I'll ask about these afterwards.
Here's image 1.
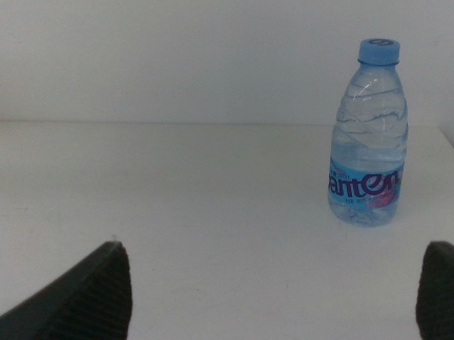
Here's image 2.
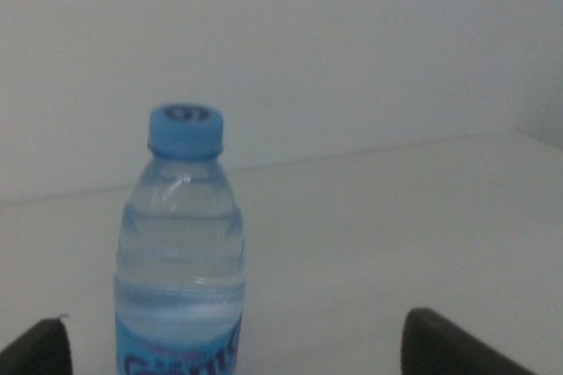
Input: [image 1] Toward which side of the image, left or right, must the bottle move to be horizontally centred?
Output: left
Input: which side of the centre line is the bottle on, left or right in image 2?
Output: left
